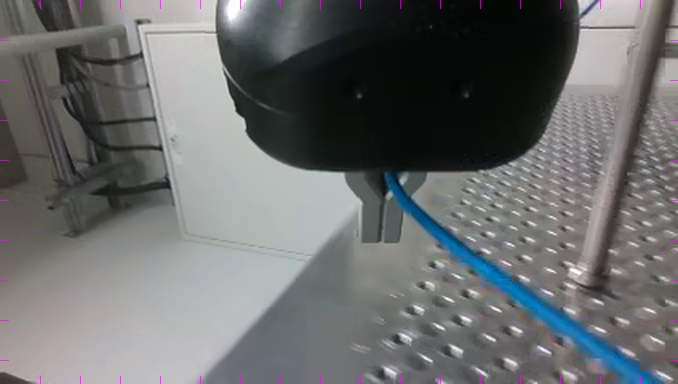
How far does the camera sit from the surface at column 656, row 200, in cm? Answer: The distance between the lens and the surface at column 656, row 200 is 30 cm.
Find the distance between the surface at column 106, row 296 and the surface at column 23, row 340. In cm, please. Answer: The surface at column 106, row 296 and the surface at column 23, row 340 are 23 cm apart.
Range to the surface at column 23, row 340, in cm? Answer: The surface at column 23, row 340 has a depth from the camera of 125 cm.
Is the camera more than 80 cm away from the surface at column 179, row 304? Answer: Yes
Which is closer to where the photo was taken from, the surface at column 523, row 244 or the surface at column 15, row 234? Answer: Between the surface at column 15, row 234 and the surface at column 523, row 244, the nearer to the camera turns out to be the surface at column 523, row 244.
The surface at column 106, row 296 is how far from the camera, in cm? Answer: The distance between the lens and the surface at column 106, row 296 is 141 cm.
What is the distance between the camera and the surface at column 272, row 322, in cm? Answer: From where the picture was taken, the surface at column 272, row 322 is about 21 cm away.
